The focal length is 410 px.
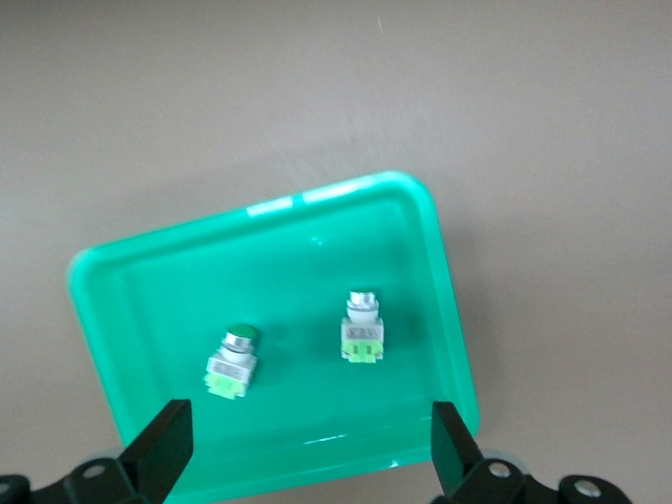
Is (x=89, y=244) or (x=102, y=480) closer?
(x=102, y=480)

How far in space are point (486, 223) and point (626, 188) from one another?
12.3 centimetres

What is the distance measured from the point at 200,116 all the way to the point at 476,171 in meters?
0.249

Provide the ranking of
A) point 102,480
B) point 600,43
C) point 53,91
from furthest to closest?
point 53,91 > point 600,43 > point 102,480

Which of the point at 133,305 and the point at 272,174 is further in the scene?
the point at 133,305

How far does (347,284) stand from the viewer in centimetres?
38.0

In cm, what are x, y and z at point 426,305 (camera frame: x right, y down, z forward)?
(8.2, 4.5, 38.1)

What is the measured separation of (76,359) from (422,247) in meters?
0.362

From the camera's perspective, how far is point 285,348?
395 millimetres

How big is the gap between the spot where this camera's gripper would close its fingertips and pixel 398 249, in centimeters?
22.8

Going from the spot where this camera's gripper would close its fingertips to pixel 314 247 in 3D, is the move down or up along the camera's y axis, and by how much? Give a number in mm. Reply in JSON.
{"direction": "up", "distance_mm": 71}

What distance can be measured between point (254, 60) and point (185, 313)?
241 millimetres

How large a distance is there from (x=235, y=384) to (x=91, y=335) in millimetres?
137

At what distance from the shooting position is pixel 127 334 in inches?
15.35

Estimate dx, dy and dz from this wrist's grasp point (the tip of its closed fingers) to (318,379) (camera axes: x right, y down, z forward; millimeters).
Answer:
(-10, 59, 235)

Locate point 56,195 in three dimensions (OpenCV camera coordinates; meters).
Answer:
(-0.266, -0.057, 0.379)

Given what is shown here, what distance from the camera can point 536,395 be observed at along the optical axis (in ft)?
1.283

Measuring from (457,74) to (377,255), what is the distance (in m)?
0.170

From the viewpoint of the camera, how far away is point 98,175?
0.374 metres

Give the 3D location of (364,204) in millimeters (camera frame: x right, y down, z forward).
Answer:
(23, -47, 365)

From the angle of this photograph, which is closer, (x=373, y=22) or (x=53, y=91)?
(x=373, y=22)

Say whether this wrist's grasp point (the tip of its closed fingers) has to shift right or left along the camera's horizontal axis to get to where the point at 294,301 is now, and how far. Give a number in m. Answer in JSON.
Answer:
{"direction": "left", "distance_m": 0.032}

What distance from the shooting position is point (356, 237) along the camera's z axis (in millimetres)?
371

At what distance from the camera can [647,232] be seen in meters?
0.359

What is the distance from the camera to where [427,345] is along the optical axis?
38.8 cm

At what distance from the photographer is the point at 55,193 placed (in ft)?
1.243

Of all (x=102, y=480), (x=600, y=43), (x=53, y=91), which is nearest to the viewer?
(x=102, y=480)
